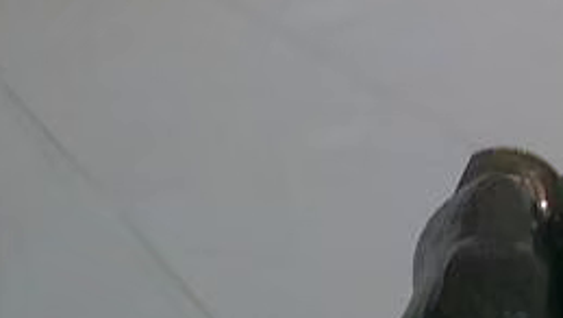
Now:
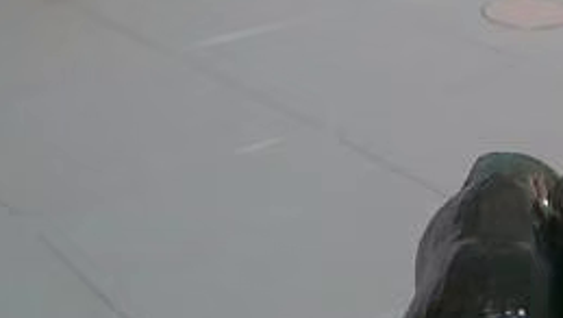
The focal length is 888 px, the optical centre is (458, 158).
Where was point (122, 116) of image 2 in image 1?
[214, 89]
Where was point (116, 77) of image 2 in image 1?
[208, 46]
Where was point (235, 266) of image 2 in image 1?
[332, 268]
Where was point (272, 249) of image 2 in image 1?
[373, 251]
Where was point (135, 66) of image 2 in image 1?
[229, 35]
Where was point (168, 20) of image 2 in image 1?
out of view
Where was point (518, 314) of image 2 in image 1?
on the gripper
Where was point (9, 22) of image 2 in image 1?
out of view
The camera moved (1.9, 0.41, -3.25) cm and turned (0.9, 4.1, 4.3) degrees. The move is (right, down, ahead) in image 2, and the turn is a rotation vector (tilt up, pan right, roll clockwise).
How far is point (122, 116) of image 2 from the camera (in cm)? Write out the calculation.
Same point in image 1: (214, 89)
Lens distortion: small
With the camera's turn undone = (214, 89) rotated by (-0.9, -4.1, -4.3) degrees = (140, 123)
Parallax in x = 140 - 122 = 18 px
Pixels from centre = 140 - 458 = -318 px
Depth = (focal length · move right - pixels from centre · move ahead) / parallax = (888 · 1.9 - (-318) · (-3.25)) / 18 = (1687.2 - 1033.5) / 18 = 653.7 / 18 = 36.3 cm
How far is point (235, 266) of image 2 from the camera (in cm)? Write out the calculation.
Same point in image 1: (332, 268)
Lens distortion: small
With the camera's turn undone = (332, 268) rotated by (-0.9, -4.1, -4.3) degrees = (275, 295)
Parallax in x = 275 - 235 = 40 px
Pixels from centre = 275 - 458 = -183 px
Depth = (focal length · move right - pixels from centre · move ahead) / parallax = (888 · 1.9 - (-183) · (-3.25)) / 40 = (1687.2 - 594.75) / 40 = 1092.45 / 40 = 27.3 cm
